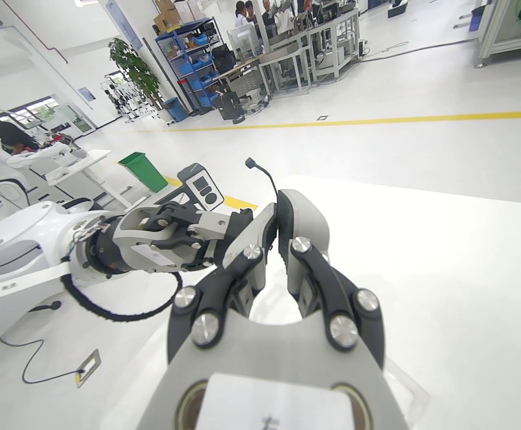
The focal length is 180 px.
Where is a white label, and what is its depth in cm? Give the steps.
Location: (236, 402)
Edge pixels: (203, 401), (349, 401)
Size in pixels = 349 - 203 = 146 px
Actual size ≈ 3.4 cm
Distance from the camera = focal length * actual size / size in pixels = 180 * 3.4 / 146 = 4.2 cm
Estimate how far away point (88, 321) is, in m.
1.285
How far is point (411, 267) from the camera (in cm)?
28.2
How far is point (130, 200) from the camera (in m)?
2.470
